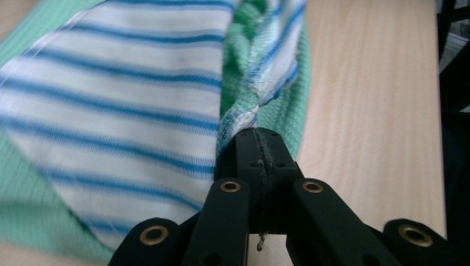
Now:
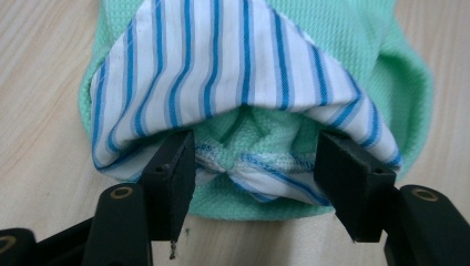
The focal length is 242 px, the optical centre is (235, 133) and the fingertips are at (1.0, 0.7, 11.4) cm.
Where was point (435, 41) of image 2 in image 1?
[340, 73]
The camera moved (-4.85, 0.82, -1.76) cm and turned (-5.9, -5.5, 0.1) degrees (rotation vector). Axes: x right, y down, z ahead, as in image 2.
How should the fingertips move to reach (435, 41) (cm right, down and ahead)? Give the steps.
Same point in image 1: (340, 73)
Lens distortion: small
With the camera's turn undone = (340, 73) rotated by (5.9, 5.5, -0.1) degrees = (373, 42)
Disparity in x = 373 − 435 = -62 px
Pixels from centre = 373 − 235 = 138 px
Depth = (focal length × move right − pixels from centre × move ahead) ÷ disparity = (242 × (-4.85) − 138 × (-1.76)) ÷ (-62) = (-1173.7 − (-242.88)) ÷ (-62) = -930.82 ÷ (-62) = 15.0 cm
Right of the camera ≈ 12.6 cm
Down from the camera ≈ -5.8 cm
From the fingertips = (right, down, depth) − fingertips = (12.6, -5.8, 15.0) − (1.0, 0.7, 11.4) = (11.6, -6.5, 3.6) cm
If I closed now, would that point be between the fingertips? no
